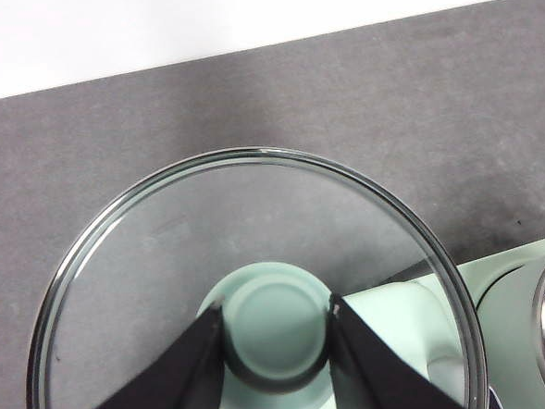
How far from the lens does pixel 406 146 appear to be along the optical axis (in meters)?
0.46

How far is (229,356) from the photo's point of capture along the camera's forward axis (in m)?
0.11

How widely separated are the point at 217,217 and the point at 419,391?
328 mm

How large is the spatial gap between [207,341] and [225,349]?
0.01m

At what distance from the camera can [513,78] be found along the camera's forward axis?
19.84 inches

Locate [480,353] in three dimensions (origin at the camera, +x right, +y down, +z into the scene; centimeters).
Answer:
(7.4, 5.3, 14.9)

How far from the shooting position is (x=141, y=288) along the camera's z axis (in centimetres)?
38.3

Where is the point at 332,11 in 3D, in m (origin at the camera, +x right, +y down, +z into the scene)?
(0.070, -0.224, 0.492)

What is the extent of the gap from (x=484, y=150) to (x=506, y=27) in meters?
0.19

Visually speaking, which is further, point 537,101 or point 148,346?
point 537,101

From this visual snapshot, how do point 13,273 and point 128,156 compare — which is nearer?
point 13,273

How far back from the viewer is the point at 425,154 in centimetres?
45.8

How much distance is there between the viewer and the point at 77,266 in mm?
150

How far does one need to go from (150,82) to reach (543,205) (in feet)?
1.46

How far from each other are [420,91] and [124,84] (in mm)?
338

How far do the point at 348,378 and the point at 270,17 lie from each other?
0.45 metres

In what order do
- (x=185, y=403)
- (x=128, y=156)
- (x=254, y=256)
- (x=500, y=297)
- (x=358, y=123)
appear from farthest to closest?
(x=358, y=123) > (x=128, y=156) > (x=254, y=256) > (x=500, y=297) > (x=185, y=403)

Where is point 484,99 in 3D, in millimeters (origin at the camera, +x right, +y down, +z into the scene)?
(246, -122, 490)

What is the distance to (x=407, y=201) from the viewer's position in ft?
1.43

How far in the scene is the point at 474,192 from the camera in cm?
44.4

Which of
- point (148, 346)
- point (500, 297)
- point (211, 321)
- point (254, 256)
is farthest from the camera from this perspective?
point (254, 256)

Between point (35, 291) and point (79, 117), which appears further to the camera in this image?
point (79, 117)

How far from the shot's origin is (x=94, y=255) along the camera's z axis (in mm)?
154
